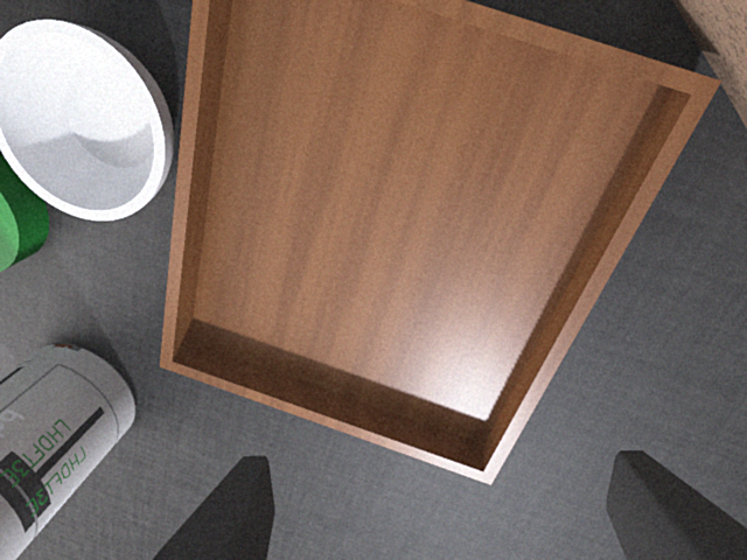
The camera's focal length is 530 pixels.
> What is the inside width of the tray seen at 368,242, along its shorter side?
~6 inches
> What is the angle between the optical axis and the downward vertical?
~29 deg
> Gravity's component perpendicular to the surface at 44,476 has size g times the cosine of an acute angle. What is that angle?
~90 deg
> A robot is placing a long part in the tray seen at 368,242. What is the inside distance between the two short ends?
~7 inches
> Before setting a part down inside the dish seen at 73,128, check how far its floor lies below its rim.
~1 inch
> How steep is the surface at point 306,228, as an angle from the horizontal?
~0 deg
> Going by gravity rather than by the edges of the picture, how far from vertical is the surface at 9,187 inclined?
~0 deg
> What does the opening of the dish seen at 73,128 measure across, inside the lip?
~3 inches
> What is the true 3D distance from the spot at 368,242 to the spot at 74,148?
~5 inches
